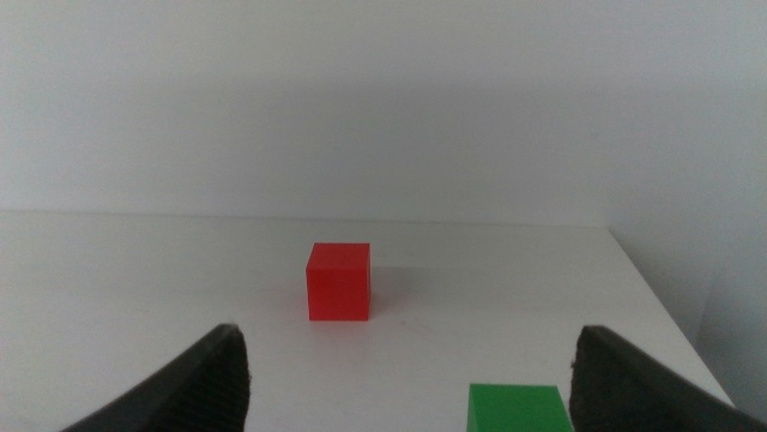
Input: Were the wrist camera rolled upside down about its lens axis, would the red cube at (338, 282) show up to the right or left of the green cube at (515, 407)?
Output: Right.
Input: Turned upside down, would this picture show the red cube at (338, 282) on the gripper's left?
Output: No.
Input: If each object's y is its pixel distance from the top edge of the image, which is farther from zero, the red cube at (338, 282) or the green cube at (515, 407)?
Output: The green cube.
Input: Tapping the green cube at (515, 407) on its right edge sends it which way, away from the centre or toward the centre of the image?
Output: Toward the centre.
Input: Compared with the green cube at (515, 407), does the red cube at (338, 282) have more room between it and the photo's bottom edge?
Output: Yes.
